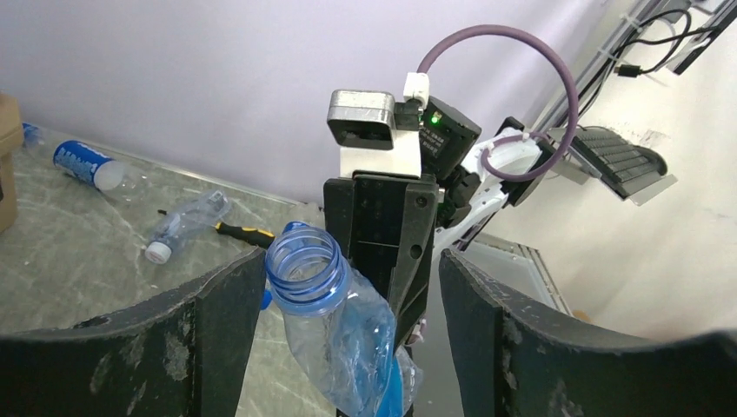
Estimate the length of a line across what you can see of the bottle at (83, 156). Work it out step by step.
True span ≈ 5.3 cm
Edge pixels: (74, 177), (89, 146)
Span in pixels = √((89 − 74)² + (177 − 146)²) = 34 px
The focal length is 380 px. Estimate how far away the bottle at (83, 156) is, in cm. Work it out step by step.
Depth = focal length × true span / span in pixels = 380 × 5.3 / 34 = 59.2 cm
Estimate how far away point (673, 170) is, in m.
1.075
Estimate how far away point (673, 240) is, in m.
1.279
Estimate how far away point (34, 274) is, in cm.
47.8
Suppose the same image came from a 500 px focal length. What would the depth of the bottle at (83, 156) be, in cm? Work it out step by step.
Depth = focal length × true span / span in pixels = 500 × 5.3 / 34 = 77.9 cm
